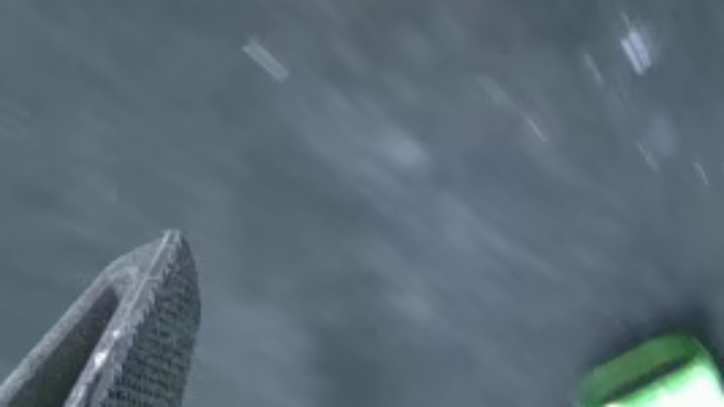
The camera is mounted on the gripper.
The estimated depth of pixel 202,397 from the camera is 187 mm.
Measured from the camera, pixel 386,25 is 180 mm away.
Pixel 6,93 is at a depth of 178 mm.
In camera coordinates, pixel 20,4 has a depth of 176 mm.
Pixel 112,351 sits 98 mm from the camera.
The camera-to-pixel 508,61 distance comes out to 183 mm.
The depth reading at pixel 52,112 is 179 mm.
